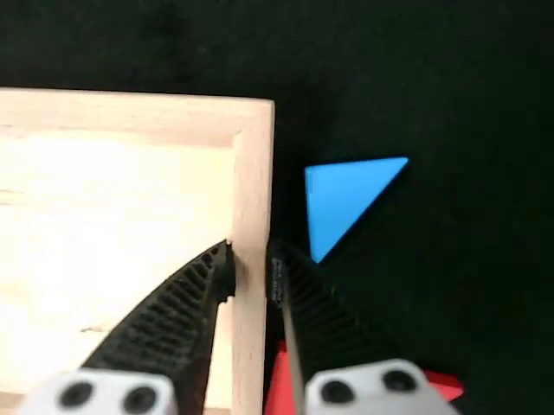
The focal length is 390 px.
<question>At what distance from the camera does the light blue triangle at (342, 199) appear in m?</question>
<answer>Approx. 0.136 m.</answer>
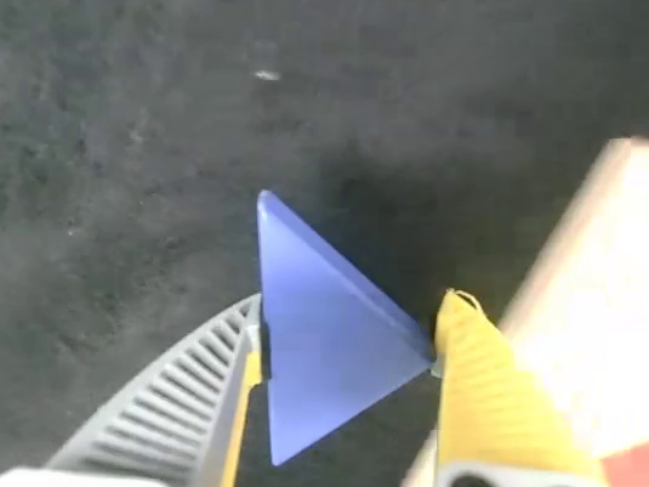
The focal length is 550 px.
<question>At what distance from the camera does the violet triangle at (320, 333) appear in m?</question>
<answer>Approx. 0.114 m.</answer>
